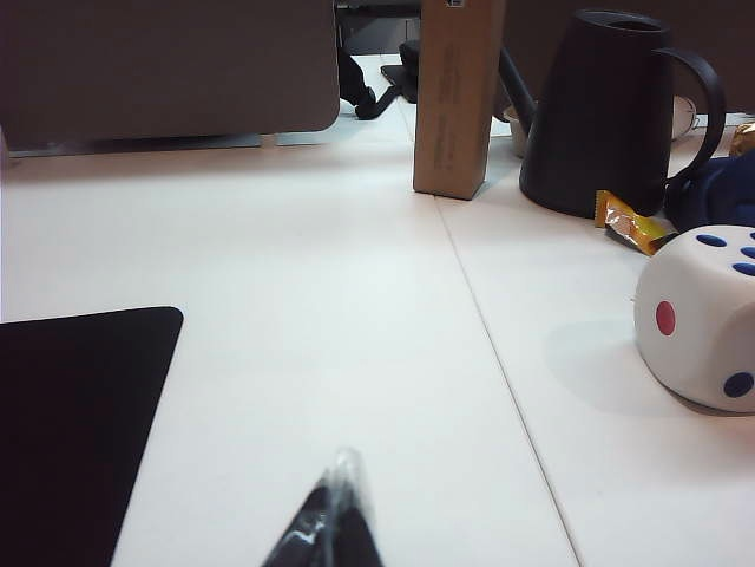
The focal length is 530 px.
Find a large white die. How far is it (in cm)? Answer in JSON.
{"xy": [696, 288], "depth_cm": 28.9}
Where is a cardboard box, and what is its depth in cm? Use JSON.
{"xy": [463, 30], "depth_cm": 49.5}
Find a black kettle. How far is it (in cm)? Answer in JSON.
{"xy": [598, 132], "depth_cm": 50.0}
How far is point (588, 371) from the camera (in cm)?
33.6
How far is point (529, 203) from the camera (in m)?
0.564
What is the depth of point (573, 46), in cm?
49.4
